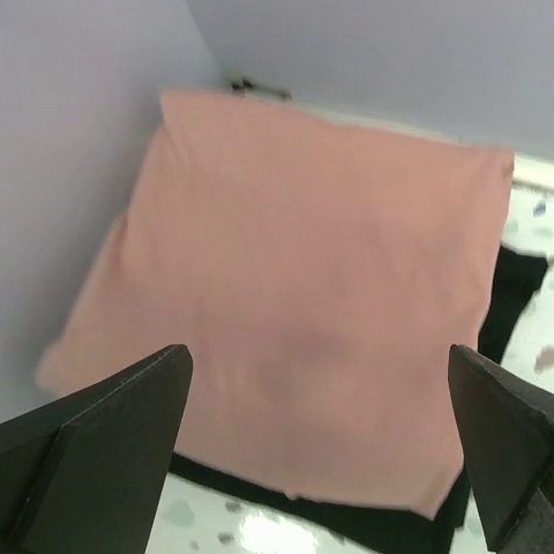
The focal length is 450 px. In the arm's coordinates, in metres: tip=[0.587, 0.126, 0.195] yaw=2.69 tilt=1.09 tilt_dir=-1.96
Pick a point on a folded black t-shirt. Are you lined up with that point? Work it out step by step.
Folded black t-shirt: at (514, 293)
Where the gripper would land, going straight down: (344, 371)
Offset right in the picture ≈ 0.103 m
Offset up in the picture ≈ 0.048 m
Picture right, in the arm's axes = (cos(yaw), sin(yaw)) = (cos(2.69), sin(2.69)) = (-0.900, 0.436)
Picture up, in the arm's axes = (-sin(yaw), cos(yaw)) = (-0.436, -0.900)
Move = offset right · picture right + offset up · picture up = 0.103 · (-0.900, 0.436) + 0.048 · (-0.436, -0.900) = (-0.114, 0.002) m
Goal = tip + move = (0.587, 0.126) + (-0.114, 0.002) = (0.473, 0.128) m
Length of the move = √((-0.114)² + 0.002²) = 0.114 m
Lined up (within 0.02 m)? 0.114 ≥ 0.02, so no
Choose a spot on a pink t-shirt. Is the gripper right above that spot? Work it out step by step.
Pink t-shirt: at (312, 287)
Where the gripper would land, going straight down: (344, 371)
Offset right in the picture ≈ -0.019 m
Offset up in the picture ≈ 0.048 m
Picture right, in the arm's axes = (cos(yaw), sin(yaw)) = (cos(2.69), sin(2.69)) = (-0.900, 0.436)
Picture up, in the arm's axes = (-sin(yaw), cos(yaw)) = (-0.436, -0.900)
Move = offset right · picture right + offset up · picture up = -0.019 · (-0.900, 0.436) + 0.048 · (-0.436, -0.900) = (-0.004, -0.051) m
Goal = tip + move = (0.587, 0.126) + (-0.004, -0.051) = (0.583, 0.075) m
Length of the move = √((-0.004)² + (-0.051)²) = 0.051 m
Lined up (within 0.02 m)? 0.051 ≥ 0.02, so no
